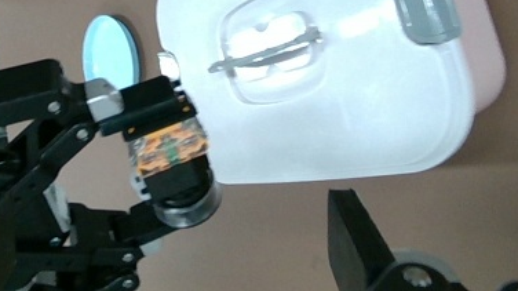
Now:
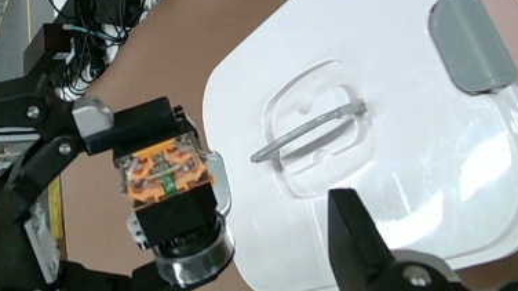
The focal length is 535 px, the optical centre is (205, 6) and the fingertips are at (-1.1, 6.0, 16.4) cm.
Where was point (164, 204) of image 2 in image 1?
[167, 171]
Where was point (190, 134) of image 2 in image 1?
[194, 118]
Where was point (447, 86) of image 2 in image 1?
[397, 32]
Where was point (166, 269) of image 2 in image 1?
[163, 215]
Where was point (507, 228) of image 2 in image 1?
[431, 152]
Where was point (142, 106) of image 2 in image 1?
[146, 85]
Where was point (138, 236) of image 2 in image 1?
[144, 193]
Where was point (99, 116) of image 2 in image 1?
[112, 103]
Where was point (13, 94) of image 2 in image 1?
[33, 93]
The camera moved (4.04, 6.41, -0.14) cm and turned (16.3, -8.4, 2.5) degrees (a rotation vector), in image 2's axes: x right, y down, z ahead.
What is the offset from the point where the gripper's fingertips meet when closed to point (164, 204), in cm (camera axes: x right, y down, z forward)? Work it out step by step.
Match in image 1: (167, 171)
Lens distortion: small
Without the rotation = (167, 171) rotated by (-16.3, 8.4, -2.5) degrees = (258, 360)
Disparity in y = 360 - 204 = 156 px
Pixels from centre = 360 - 6 = 354 px
Depth = (focal length * move down - pixels from centre * move ahead) / disparity = (535 * 6.41 - 354 * (-0.14)) / 156 = (3429.35 - (-49.56)) / 156 = 3478.91 / 156 = 22.3 cm
Right of the camera = (x - centre x) * depth / focal length = (164 - 205) * 22.3 / 535 = -1.7 cm
Down from the camera = (y - centre y) * depth / focal length = (204 - 6) * 22.3 / 535 = 8.3 cm
From the fingertips = (right, down, depth) - fingertips = (-1.7, 8.3, 22.3) - (-1.1, 6.0, 16.4) = (-0.6, 2.3, 5.9) cm
Between the fingers? no
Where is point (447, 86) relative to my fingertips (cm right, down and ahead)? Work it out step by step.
Match in image 1: (397, 32)
Lens distortion: small
Without the rotation = (397, 32) rotated by (-16.3, 8.4, -2.5) degrees = (511, 187)
Disparity in y = 187 - 86 = 101 px
Pixels from centre = 187 - 6 = 181 px
Depth = (focal length * move down - pixels from centre * move ahead) / disparity = (535 * 6.41 - 181 * (-0.14)) / 101 = (3429.35 - (-25.34)) / 101 = 3454.69 / 101 = 34.2 cm
Right of the camera = (x - centre x) * depth / focal length = (447 - 205) * 34.2 / 535 = 15.5 cm
Down from the camera = (y - centre y) * depth / focal length = (86 - 6) * 34.2 / 535 = 5.1 cm
From the fingertips = (right, down, depth) - fingertips = (15.5, 5.1, 34.2) - (-1.1, 6.0, 16.4) = (16.6, -0.9, 17.8) cm
Between the fingers? no
